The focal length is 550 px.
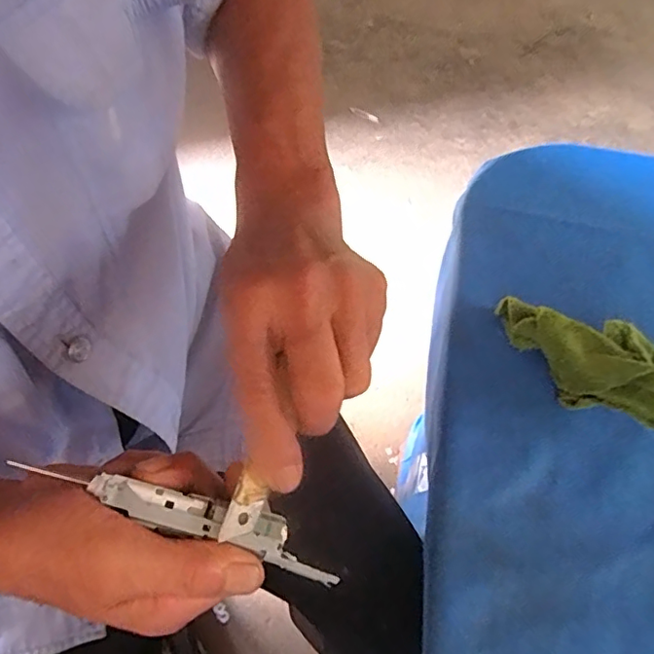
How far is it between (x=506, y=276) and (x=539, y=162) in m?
0.121

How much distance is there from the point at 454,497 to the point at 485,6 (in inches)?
69.45

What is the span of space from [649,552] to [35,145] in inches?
15.28

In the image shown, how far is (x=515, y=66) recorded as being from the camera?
154.0 cm

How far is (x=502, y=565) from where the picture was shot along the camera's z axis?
0.315 m

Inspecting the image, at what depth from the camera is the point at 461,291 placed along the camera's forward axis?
406 mm

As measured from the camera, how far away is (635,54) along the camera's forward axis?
1581mm

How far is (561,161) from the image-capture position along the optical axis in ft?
1.546

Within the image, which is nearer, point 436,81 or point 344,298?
point 344,298

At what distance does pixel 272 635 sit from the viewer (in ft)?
2.691

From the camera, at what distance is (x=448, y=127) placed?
4.647 feet

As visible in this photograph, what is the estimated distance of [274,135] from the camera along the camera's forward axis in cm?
31.1

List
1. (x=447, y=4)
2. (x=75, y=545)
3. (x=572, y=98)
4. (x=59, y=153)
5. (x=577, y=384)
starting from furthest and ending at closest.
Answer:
(x=447, y=4) → (x=572, y=98) → (x=577, y=384) → (x=59, y=153) → (x=75, y=545)

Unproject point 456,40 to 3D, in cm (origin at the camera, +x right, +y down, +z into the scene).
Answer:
(35.9, -79.9, 157.6)

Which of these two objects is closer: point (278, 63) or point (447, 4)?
point (278, 63)

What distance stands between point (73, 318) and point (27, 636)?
9.51 inches

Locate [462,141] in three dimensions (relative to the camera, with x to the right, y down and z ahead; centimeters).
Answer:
(33.0, -45.5, 138.2)

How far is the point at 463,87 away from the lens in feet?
4.909

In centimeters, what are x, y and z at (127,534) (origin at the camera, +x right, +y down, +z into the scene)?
(-8.2, 8.5, 21.6)

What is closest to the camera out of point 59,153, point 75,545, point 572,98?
point 75,545

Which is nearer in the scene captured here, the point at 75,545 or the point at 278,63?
the point at 75,545

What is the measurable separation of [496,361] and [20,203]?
0.970 feet

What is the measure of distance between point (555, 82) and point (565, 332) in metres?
1.389
